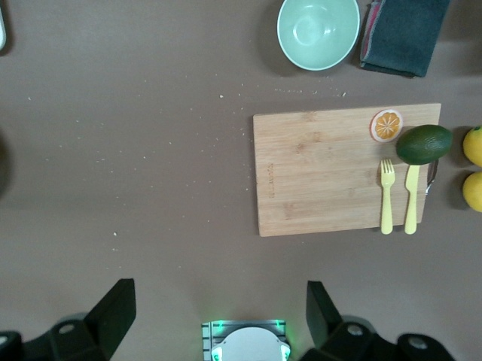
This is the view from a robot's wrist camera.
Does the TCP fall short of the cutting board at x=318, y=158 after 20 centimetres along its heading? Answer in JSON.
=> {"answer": true}
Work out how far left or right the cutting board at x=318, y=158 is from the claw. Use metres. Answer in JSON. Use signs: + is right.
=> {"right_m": 0.152}
